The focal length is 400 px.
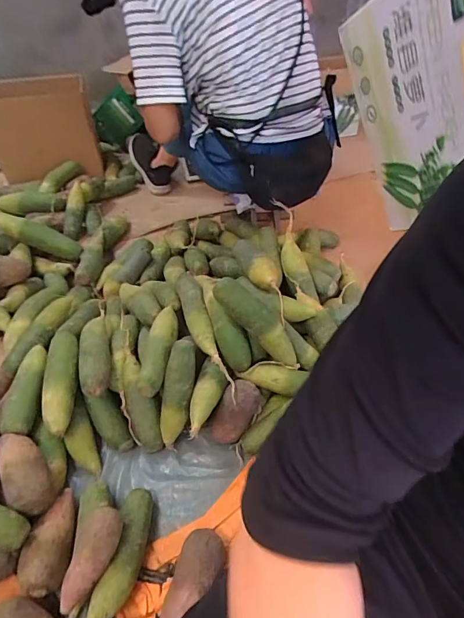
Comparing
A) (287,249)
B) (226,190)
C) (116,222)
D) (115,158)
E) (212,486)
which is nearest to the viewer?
(212,486)

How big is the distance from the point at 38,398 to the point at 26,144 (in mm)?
1182

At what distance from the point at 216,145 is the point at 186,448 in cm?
70.8

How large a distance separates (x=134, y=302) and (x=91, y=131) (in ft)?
3.42

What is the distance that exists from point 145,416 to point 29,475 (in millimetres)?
205

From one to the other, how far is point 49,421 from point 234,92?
0.78 m

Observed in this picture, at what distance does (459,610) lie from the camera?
11.87 inches

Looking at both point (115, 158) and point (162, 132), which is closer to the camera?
point (162, 132)

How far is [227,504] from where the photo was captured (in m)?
0.68

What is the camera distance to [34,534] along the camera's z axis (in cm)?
61.4

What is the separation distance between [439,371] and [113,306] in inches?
35.98

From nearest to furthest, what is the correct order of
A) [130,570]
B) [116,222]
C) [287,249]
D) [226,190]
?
1. [130,570]
2. [287,249]
3. [226,190]
4. [116,222]

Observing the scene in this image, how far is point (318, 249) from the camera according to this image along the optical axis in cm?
119.3

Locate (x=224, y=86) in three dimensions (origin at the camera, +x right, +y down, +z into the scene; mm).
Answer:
(-10, -471, 923)

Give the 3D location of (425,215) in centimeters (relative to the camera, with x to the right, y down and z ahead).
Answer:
(9.9, -4.6, 20.0)

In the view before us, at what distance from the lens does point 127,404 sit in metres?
0.76

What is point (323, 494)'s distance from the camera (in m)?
0.19

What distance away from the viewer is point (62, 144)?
163.9 centimetres

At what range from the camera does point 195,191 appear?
1541 mm

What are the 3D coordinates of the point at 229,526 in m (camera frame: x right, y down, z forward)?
(-0.003, 0.381, 0.655)

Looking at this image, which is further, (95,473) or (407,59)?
(95,473)

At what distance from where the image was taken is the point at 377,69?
2.481 feet
